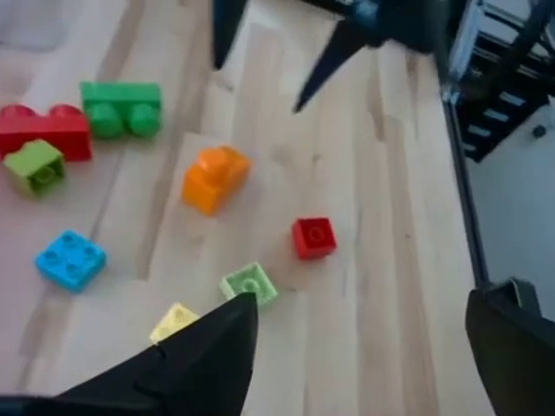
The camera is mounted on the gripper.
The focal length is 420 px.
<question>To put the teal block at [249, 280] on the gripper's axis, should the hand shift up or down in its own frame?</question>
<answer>down</answer>
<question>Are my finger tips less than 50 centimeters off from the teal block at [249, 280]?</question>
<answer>yes</answer>
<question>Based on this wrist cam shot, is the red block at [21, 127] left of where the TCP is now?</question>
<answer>yes</answer>
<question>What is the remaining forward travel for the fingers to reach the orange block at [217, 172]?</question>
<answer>23.0 centimeters</answer>
